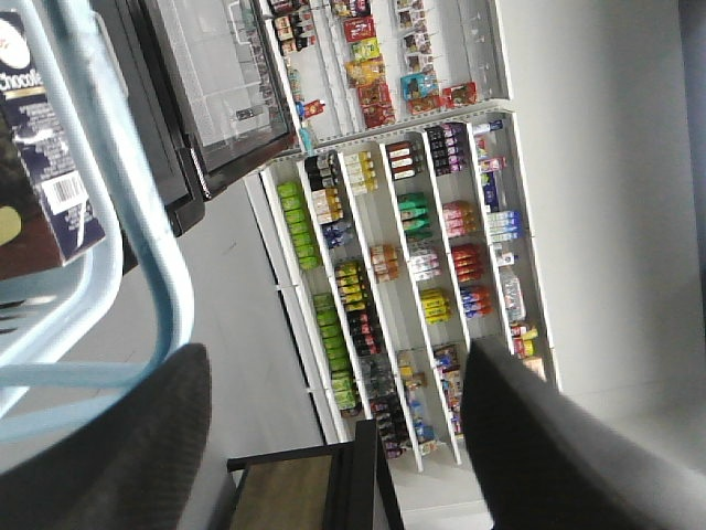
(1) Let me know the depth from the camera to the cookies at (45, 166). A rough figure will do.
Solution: ~0.26 m
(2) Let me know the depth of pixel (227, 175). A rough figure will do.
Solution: ~1.02 m
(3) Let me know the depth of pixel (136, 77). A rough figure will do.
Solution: ~0.77 m
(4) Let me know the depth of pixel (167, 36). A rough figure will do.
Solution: ~0.88 m
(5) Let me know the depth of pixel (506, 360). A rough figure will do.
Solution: ~0.11 m
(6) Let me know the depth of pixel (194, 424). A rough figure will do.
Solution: ~0.10 m
